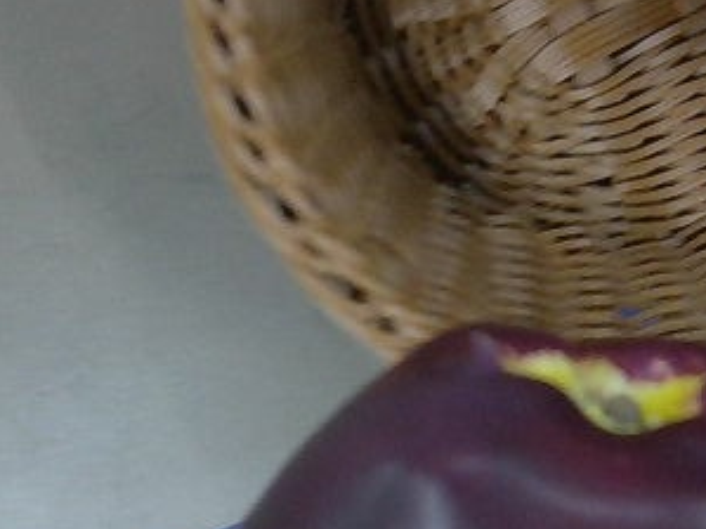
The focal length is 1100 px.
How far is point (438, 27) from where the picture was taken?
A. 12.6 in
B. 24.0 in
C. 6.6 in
A.
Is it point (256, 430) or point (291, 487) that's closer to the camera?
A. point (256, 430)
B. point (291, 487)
B.
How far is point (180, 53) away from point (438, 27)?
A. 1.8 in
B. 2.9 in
B.
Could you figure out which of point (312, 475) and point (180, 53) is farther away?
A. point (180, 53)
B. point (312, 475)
A.
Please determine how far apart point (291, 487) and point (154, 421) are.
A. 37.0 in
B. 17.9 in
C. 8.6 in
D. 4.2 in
C.
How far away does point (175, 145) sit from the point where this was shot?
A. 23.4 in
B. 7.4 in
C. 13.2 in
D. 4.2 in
C.
